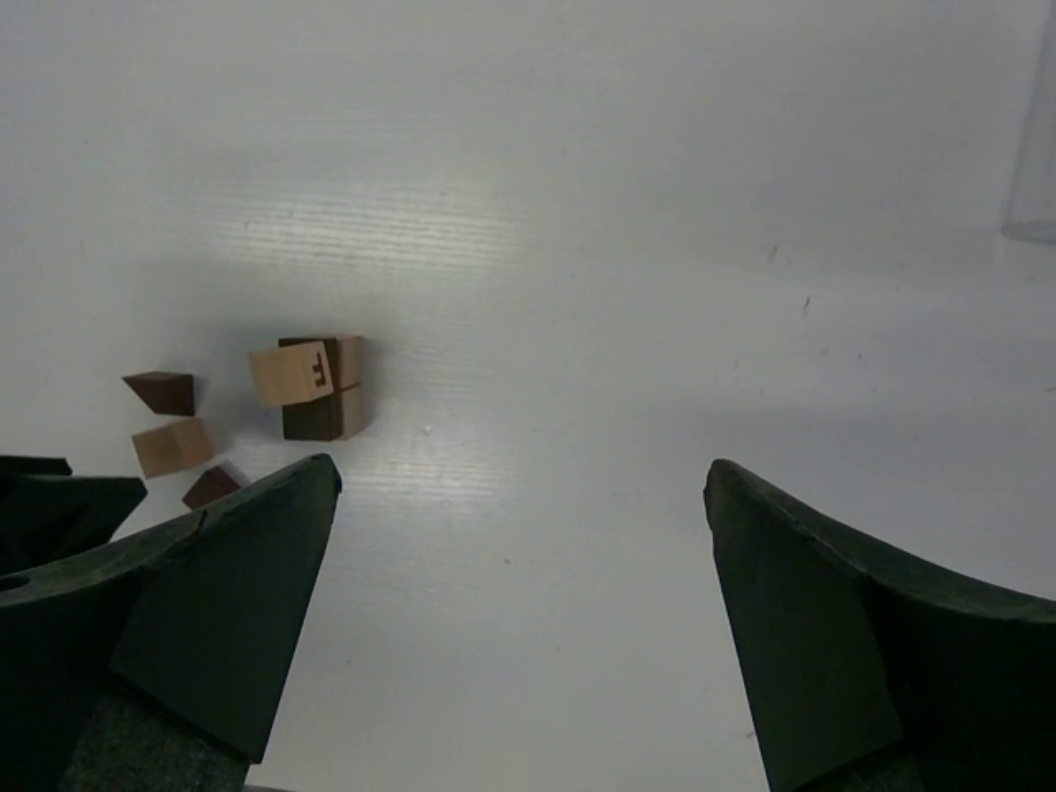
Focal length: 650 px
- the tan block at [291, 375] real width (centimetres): 3.9
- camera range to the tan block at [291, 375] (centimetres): 33.5
